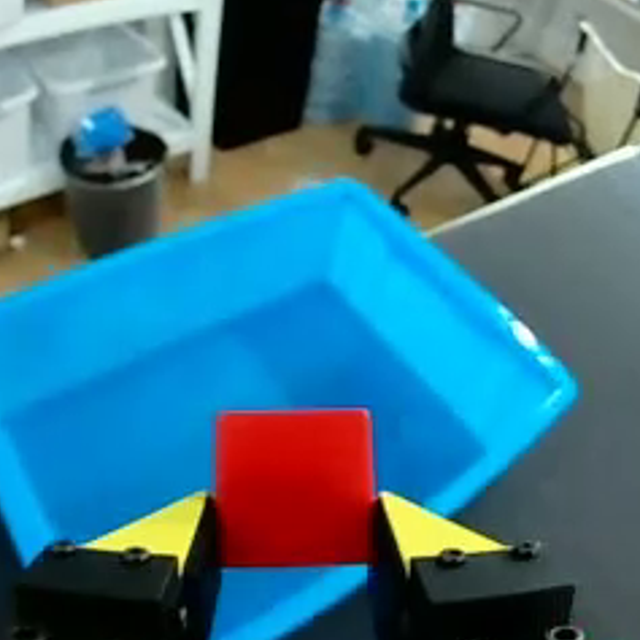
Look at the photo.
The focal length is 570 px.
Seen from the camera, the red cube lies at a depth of 11.9 centimetres.
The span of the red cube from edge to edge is 3.5 centimetres.
